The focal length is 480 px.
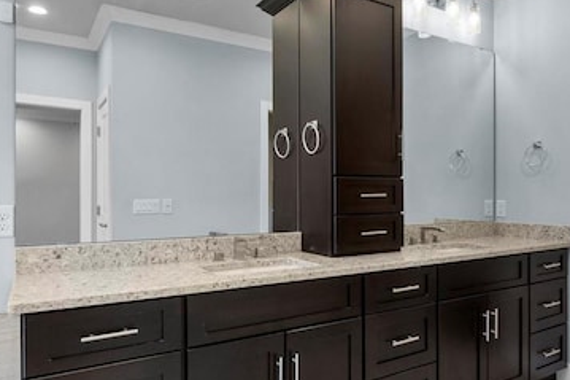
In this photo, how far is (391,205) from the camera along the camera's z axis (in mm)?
2558

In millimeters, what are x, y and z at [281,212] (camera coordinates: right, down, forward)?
(-9, 119, 2583)

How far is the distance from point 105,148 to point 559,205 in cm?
273

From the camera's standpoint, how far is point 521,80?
328 centimetres

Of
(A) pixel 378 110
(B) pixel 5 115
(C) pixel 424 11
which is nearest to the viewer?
(B) pixel 5 115

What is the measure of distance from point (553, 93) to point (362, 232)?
1741 millimetres

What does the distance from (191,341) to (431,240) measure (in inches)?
72.3

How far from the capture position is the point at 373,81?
98.6 inches

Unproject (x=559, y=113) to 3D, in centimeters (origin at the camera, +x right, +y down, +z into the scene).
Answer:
(181, -50, 303)

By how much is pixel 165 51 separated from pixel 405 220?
1.69m

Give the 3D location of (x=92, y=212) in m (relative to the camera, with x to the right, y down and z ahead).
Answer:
(-0.82, 0.10, 2.20)

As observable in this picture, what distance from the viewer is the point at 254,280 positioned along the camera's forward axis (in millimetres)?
1831

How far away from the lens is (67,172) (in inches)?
83.5

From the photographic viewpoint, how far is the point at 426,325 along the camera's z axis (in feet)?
7.55

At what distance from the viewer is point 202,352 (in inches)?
69.6

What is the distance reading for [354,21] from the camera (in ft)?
8.03

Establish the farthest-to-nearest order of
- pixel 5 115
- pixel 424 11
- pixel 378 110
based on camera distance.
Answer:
pixel 424 11
pixel 378 110
pixel 5 115

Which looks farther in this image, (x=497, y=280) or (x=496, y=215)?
(x=496, y=215)

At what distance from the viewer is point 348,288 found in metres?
2.08

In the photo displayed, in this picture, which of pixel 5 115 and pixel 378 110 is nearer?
pixel 5 115

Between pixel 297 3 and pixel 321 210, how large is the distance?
3.63 ft

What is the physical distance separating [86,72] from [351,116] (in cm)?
122
